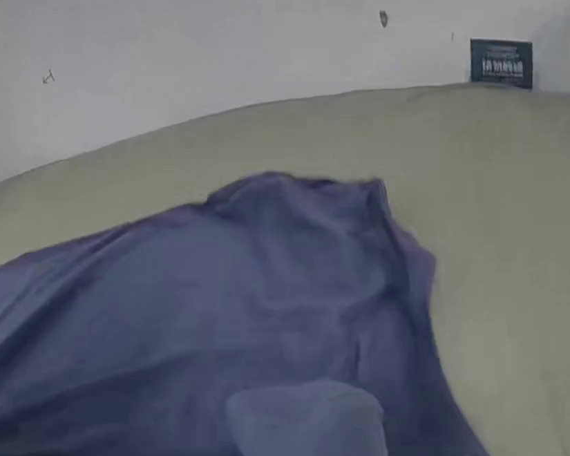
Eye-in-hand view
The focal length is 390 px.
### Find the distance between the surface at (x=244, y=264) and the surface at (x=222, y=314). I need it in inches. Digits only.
2.6

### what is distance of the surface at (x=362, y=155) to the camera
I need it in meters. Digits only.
0.578

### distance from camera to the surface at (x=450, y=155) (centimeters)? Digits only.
53.0

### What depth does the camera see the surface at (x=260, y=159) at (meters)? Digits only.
0.645

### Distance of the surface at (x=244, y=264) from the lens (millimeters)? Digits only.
383

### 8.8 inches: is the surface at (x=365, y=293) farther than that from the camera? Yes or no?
yes

